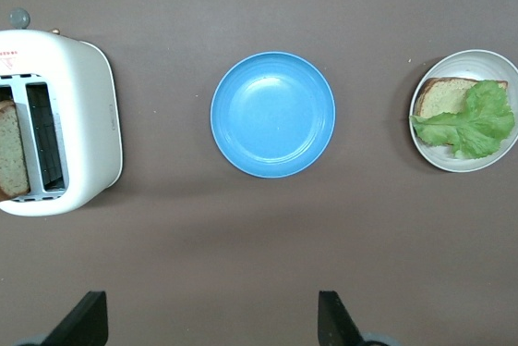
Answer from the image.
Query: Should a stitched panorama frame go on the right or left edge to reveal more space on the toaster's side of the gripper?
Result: Left
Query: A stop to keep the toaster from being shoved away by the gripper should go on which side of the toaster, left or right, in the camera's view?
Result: Left
